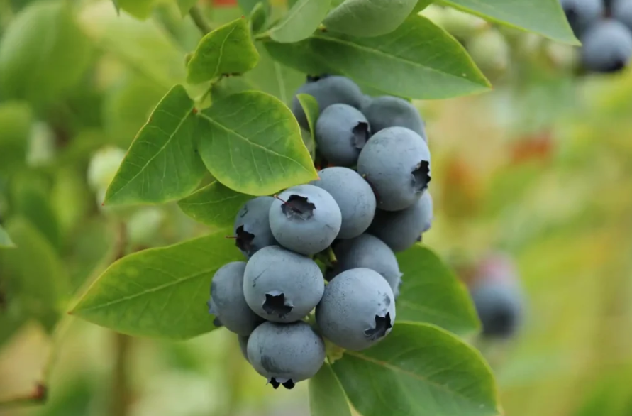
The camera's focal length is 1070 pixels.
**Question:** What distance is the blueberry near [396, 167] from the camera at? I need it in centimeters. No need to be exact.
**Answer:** Approximately 20 cm

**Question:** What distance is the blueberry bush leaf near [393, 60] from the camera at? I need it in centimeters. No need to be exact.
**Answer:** Approximately 22 cm

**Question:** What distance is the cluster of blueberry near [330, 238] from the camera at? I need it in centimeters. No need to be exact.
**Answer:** Approximately 20 cm

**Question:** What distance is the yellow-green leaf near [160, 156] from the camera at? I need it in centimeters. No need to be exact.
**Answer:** Approximately 20 cm

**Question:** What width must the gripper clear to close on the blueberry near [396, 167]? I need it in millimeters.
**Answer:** Approximately 16 mm

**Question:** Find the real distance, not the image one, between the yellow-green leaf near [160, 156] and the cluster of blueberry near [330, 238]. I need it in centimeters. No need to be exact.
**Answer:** Approximately 4 cm

